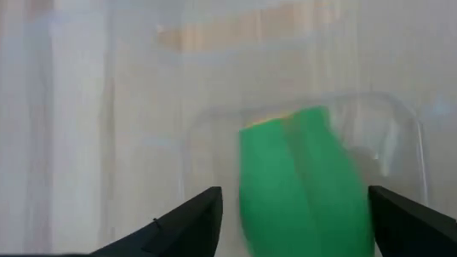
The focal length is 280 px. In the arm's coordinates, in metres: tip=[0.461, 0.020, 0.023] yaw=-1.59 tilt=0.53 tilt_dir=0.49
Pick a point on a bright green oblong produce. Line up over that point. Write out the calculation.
Bright green oblong produce: pixel (305, 215)
Spot straight below the gripper: (294, 196)
Offset right in the image: about 0.005 m
Offset up in the image: about -0.006 m
Image right, in the arm's axes = (cos(yaw), sin(yaw)) = (cos(-1.59), sin(-1.59)) = (-0.019, -1.000)
Image up, in the arm's axes = (-sin(yaw), cos(yaw)) = (1.000, -0.019)
Move = offset right * image right + offset up * image up = 0.005 * (-0.019, -1.000) + (-0.006) * (1.000, -0.019) = (-0.006, -0.005) m
Target = tip + move = (0.461, 0.020) + (-0.006, -0.005) = (0.455, 0.015) m
Length of the move = sqrt((-0.006)^2 + (-0.005)^2) = 0.008 m
Lined up before moving (within 0.02 m)? 0.008 < 0.02, so yes
